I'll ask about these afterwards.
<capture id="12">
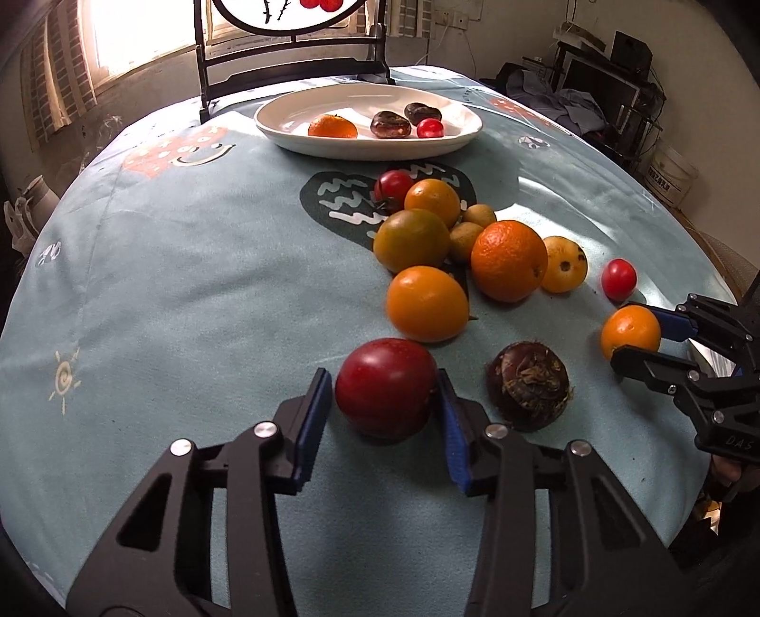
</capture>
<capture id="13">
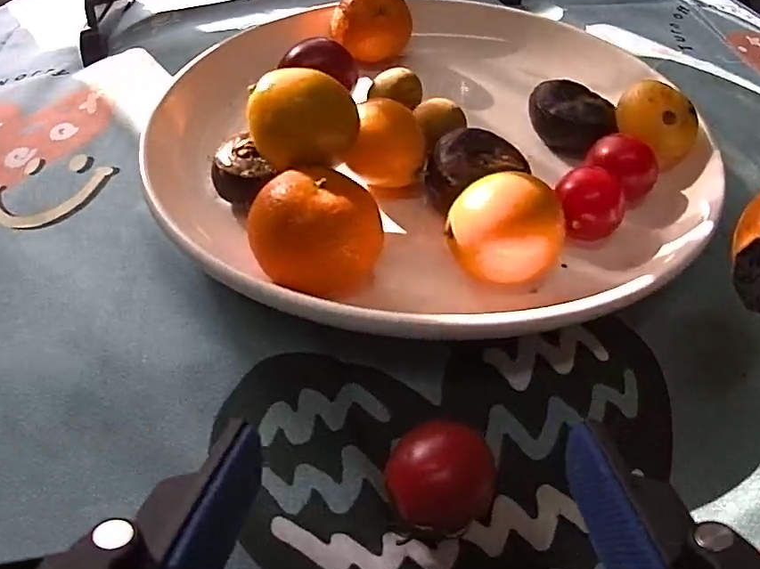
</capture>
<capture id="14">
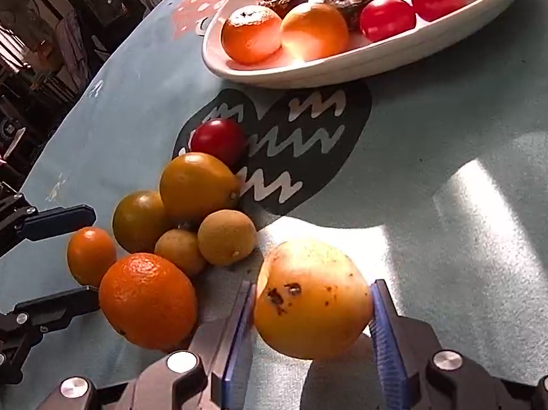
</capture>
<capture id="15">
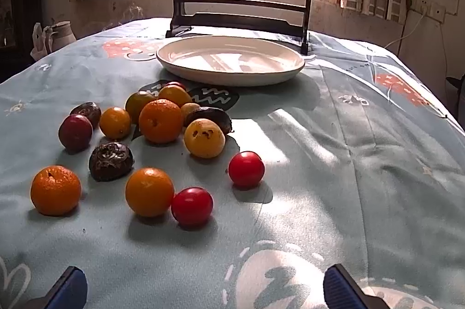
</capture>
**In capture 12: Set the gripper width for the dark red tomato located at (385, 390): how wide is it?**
Probably around 0.034 m.

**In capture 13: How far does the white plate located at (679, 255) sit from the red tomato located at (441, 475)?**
Around 0.104 m.

